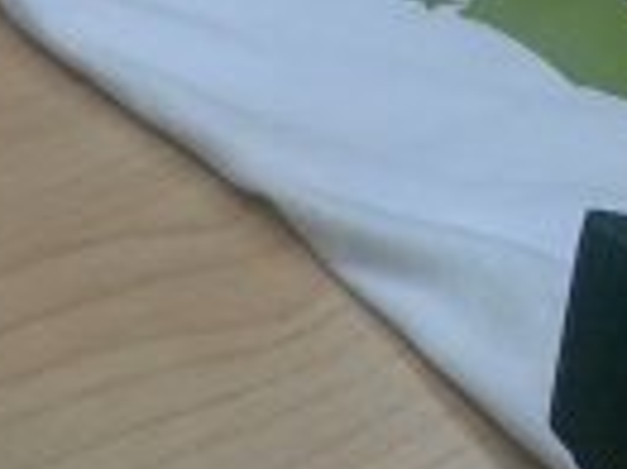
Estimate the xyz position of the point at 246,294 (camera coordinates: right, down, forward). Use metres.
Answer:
(-0.012, 0.010, 0.178)

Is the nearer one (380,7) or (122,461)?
(122,461)

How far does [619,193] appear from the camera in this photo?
0.627 feet

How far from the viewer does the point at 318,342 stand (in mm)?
170

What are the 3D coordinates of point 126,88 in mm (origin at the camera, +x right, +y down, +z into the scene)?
(-39, -30, 212)

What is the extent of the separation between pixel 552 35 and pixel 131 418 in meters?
0.126

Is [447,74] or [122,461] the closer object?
[122,461]

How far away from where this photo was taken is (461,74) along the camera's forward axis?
22.0cm

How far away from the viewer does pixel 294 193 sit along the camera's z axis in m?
0.185

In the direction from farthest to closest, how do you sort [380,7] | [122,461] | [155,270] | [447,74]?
1. [380,7]
2. [447,74]
3. [155,270]
4. [122,461]

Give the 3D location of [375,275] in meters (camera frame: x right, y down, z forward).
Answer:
(0.009, 0.007, 0.177)

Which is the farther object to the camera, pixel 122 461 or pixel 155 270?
pixel 155 270

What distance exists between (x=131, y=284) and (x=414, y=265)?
0.156ft

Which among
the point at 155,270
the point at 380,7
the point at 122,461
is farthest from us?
the point at 380,7

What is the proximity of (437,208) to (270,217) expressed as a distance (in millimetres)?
29

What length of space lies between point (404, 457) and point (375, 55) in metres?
0.100

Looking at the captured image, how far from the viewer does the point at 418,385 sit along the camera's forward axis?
0.537ft

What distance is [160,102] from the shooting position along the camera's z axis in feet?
0.683

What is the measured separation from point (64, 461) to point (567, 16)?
5.76 inches

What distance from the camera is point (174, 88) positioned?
0.211 metres

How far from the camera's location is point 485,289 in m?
0.171

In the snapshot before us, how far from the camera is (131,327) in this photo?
0.172 m

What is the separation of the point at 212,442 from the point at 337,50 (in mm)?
102
